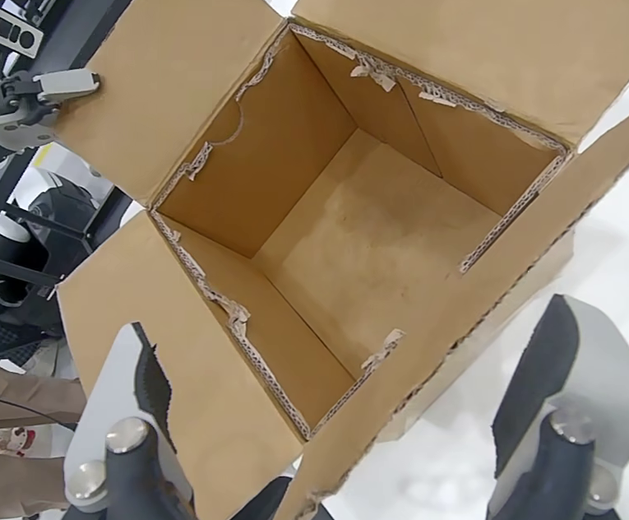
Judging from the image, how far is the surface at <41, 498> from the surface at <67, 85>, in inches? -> 33.5 inches.
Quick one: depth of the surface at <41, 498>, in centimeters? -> 83.3 centimeters.
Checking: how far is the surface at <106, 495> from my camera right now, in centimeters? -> 7.8 centimeters.
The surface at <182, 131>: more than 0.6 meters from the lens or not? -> No.
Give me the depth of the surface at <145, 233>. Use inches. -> 15.3 inches.
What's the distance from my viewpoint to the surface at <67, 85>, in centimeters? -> 41.2 centimeters.
